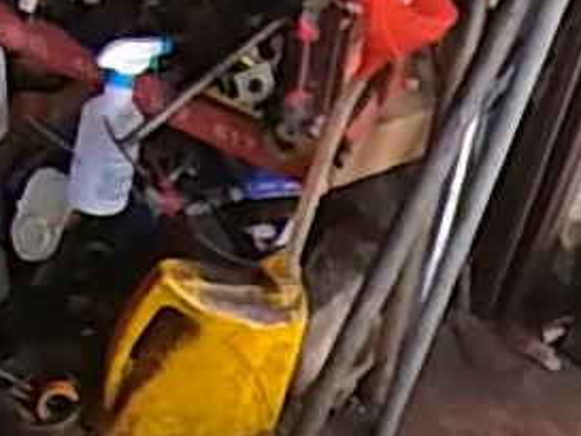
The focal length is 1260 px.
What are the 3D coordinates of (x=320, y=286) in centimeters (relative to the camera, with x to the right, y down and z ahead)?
(3.9, 8.9, 164.2)

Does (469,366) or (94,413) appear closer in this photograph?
(94,413)

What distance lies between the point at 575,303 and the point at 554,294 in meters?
0.03

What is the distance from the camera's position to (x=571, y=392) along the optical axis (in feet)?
5.83

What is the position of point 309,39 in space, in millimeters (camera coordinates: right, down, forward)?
(18, -174, 1246)

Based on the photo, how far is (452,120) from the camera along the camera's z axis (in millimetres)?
1419

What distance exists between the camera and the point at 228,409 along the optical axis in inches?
60.36

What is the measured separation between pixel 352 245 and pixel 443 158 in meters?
0.25

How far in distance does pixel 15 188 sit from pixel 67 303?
0.18m

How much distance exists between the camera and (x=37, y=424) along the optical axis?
1.55m

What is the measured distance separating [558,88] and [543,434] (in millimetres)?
468

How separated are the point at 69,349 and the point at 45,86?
36.5cm

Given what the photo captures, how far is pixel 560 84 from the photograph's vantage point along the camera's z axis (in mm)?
1602

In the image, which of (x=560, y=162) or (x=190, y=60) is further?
(x=560, y=162)

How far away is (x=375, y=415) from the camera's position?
5.493 ft

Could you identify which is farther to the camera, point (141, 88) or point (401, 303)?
point (401, 303)

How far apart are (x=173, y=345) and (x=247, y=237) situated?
0.665 ft

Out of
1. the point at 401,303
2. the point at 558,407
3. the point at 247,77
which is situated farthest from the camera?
the point at 558,407

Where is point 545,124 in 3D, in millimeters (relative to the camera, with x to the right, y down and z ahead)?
(326, -119, 1641)

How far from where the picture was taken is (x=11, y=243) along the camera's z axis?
169.8 cm

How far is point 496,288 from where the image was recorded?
1.78m

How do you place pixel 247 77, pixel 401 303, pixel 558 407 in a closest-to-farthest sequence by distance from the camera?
1. pixel 247 77
2. pixel 401 303
3. pixel 558 407

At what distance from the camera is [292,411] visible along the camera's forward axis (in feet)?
5.38
